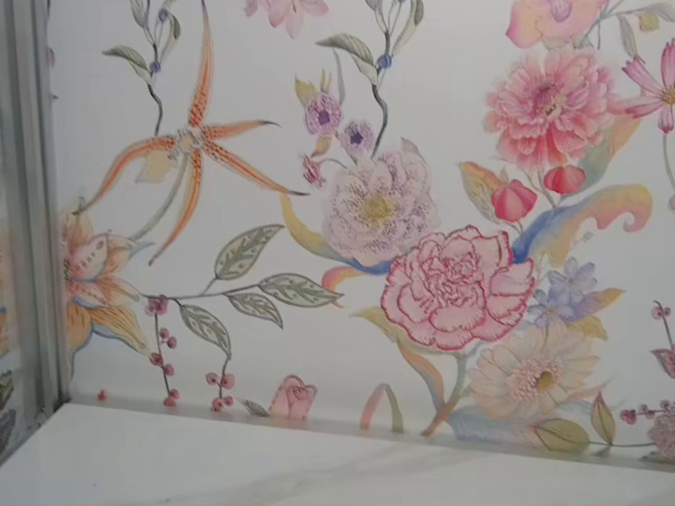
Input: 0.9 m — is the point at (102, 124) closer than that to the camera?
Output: Yes
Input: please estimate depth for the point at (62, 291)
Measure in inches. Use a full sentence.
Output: The point at (62, 291) lies at roughly 22.9 in from the camera.
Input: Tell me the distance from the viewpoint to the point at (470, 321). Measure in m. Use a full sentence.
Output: From where the picture was taken, the point at (470, 321) is about 0.569 m away.
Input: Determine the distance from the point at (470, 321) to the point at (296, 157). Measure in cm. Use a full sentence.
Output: From the point at (470, 321) to the point at (296, 157) it is 24.7 cm.
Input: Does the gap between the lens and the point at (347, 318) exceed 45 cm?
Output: Yes
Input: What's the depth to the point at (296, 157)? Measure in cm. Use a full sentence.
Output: Along the camera's viewing axis, the point at (296, 157) is 54.1 cm out.
